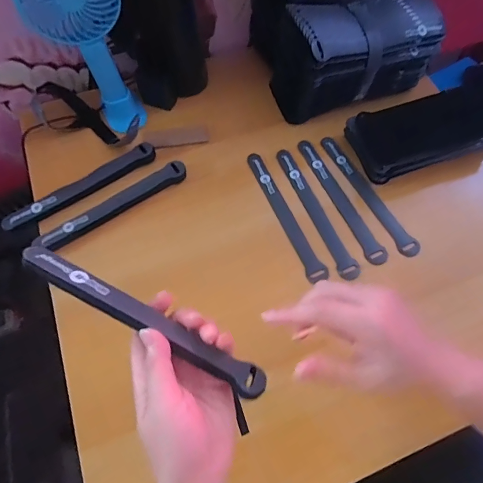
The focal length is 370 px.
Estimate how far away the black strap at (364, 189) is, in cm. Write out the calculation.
Edges: (321, 140), (415, 255)
Real span ≈ 20.2 cm
Span in pixels = √((415 - 321)² + (255 - 140)²) = 149 px
Distance from the camera = focal length · real span / span in pixels = 370 · 20.2 / 149 = 50.2 cm
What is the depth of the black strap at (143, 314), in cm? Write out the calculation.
Edges: (27, 249), (264, 390)
Real span ≈ 20.7 cm
Span in pixels = √((264 - 27)² + (390 - 249)²) = 276 px
Distance from the camera = focal length · real span / span in pixels = 370 · 20.7 / 276 = 27.8 cm
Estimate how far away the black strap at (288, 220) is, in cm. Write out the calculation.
Edges: (247, 156), (320, 279)
Real span ≈ 17.9 cm
Span in pixels = √((320 - 247)² + (279 - 156)²) = 143 px
Distance from the camera = focal length · real span / span in pixels = 370 · 17.9 / 143 = 46.3 cm
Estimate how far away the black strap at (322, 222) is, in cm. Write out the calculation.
Edges: (283, 149), (353, 278)
Real span ≈ 18.4 cm
Span in pixels = √((353 - 283)² + (278 - 149)²) = 147 px
Distance from the camera = focal length · real span / span in pixels = 370 · 18.4 / 147 = 46.3 cm
